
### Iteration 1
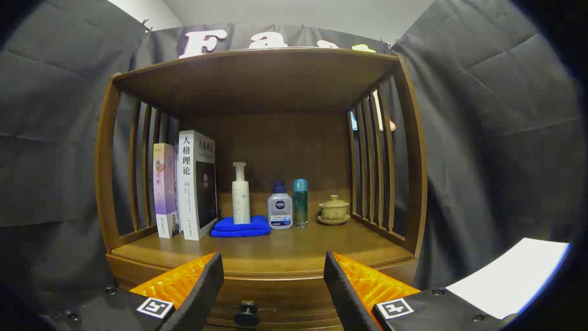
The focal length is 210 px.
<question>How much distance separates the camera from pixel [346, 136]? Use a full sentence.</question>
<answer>The camera is separated from pixel [346, 136] by 25.3 inches.</answer>

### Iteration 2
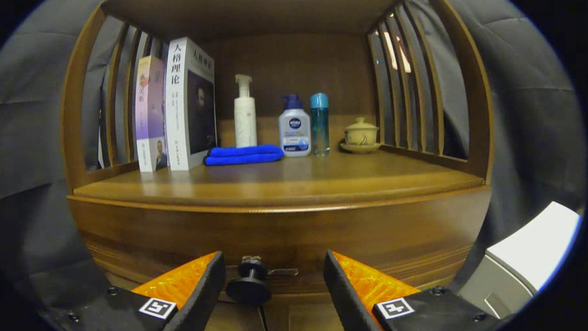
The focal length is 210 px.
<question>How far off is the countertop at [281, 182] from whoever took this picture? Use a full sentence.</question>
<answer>The depth of the countertop at [281, 182] is 9.0 inches.</answer>
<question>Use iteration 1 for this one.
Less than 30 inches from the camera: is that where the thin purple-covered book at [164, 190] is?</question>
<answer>Yes.</answer>
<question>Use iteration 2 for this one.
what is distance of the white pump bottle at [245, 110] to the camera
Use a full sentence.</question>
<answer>The white pump bottle at [245, 110] appears at a camera distance of 15.8 inches.</answer>

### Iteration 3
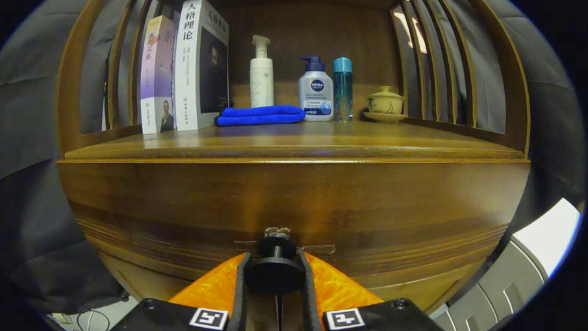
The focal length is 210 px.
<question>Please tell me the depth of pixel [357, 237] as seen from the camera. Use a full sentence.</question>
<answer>The distance from the camera to pixel [357, 237] comes out to 5.8 inches.</answer>

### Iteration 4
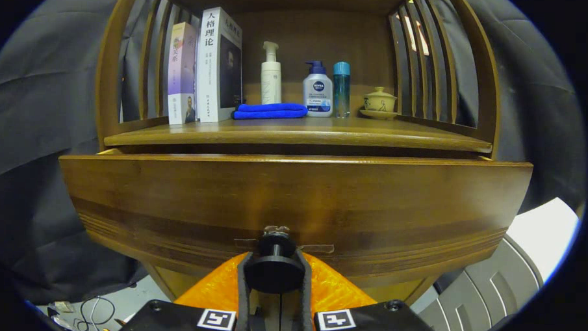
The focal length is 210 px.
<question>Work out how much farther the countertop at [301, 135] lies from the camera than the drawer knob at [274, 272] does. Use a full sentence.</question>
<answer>From the viewpoint, the countertop at [301, 135] is farther than the drawer knob at [274, 272] by approximately 3.7 inches.</answer>

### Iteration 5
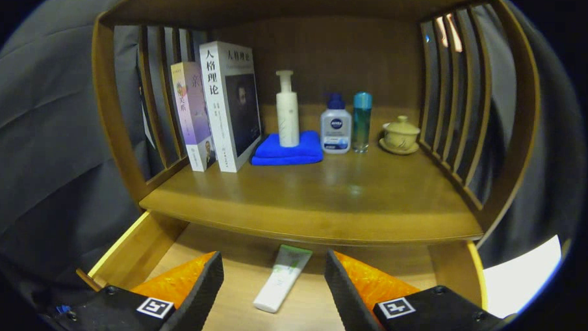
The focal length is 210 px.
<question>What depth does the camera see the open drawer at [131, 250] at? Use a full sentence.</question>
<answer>The depth at the open drawer at [131, 250] is 9.2 inches.</answer>
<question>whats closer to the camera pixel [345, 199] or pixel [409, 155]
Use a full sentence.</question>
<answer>Of pixel [345, 199] and pixel [409, 155], nearest the camera position is pixel [345, 199].</answer>
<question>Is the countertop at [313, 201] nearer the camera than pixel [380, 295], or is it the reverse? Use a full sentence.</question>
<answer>Weighing the countertop at [313, 201] against pixel [380, 295] for camera distance, the nearer is pixel [380, 295].</answer>
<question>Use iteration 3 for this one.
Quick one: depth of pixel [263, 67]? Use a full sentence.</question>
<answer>Pixel [263, 67] is at a depth of 13.6 inches.</answer>
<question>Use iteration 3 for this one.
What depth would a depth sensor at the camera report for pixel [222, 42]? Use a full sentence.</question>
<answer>Seen from the camera, pixel [222, 42] lies at a depth of 13.5 inches.</answer>

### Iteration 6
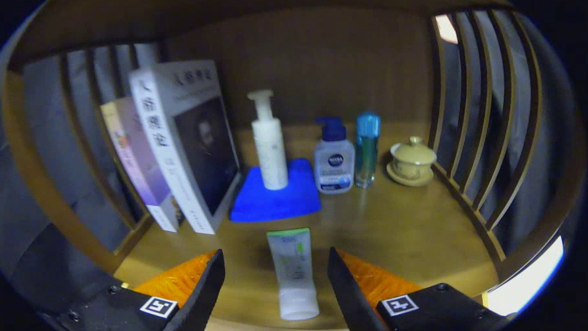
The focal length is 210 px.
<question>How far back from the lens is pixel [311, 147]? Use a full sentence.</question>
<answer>The image puts pixel [311, 147] at a depth of 16.7 inches.</answer>
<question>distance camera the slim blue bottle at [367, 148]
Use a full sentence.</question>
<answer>The slim blue bottle at [367, 148] sits 12.0 inches from the camera.</answer>
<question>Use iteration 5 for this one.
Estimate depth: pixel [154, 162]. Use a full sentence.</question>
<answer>The distance from the camera to pixel [154, 162] comes out to 30.5 inches.</answer>
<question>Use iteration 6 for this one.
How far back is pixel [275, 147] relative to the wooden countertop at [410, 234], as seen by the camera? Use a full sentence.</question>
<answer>From the camera, pixel [275, 147] is more distant than the wooden countertop at [410, 234] by 2.9 inches.</answer>
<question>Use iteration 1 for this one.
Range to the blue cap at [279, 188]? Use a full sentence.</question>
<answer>The depth of the blue cap at [279, 188] is 20.1 inches.</answer>
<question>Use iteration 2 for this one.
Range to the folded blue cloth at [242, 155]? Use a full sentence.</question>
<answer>The camera is separated from the folded blue cloth at [242, 155] by 13.9 inches.</answer>
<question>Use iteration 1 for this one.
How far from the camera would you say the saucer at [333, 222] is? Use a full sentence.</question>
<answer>The camera sees the saucer at [333, 222] at a depth of 20.3 inches.</answer>
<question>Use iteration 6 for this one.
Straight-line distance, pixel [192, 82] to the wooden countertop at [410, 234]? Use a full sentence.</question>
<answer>The segment joining pixel [192, 82] and the wooden countertop at [410, 234] has a length of 14.8 inches.</answer>
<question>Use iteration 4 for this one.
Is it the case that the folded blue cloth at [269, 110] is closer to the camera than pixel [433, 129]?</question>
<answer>No.</answer>
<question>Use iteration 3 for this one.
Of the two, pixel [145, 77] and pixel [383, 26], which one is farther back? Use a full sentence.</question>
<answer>Comparing how far pixel [145, 77] and pixel [383, 26] are from the camera, the farther is pixel [383, 26].</answer>
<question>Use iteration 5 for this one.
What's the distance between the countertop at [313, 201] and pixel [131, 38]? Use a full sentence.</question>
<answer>Taking depth into account, the countertop at [313, 201] and pixel [131, 38] are 40.1 inches apart.</answer>
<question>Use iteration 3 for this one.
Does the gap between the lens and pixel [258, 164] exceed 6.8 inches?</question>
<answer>No.</answer>
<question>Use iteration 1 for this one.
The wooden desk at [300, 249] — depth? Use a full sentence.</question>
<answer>By my estimate, the wooden desk at [300, 249] is 14.5 inches from the camera.</answer>
